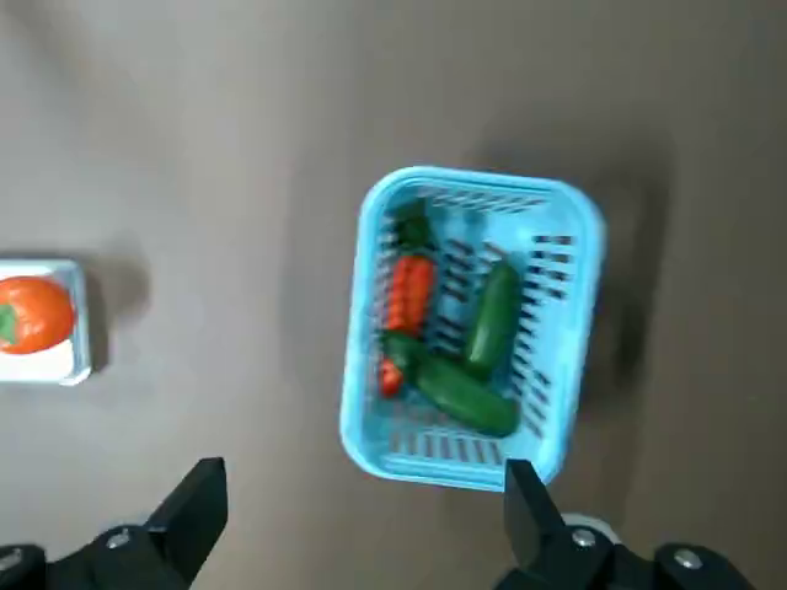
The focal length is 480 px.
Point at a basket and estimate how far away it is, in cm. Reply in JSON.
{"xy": [485, 215], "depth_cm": 54.4}
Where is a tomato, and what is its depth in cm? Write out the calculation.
Position in the image: (37, 310)
Endpoints: (38, 277), (38, 350)
Span in pixels = 350 − 277 = 73 px
Real span ≈ 7.7 cm
Depth = focal length × real span / span in pixels = 480 × 7.7 / 73 = 50.6 cm
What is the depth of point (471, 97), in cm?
52.8
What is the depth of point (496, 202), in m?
0.469
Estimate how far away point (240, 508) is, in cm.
60.5
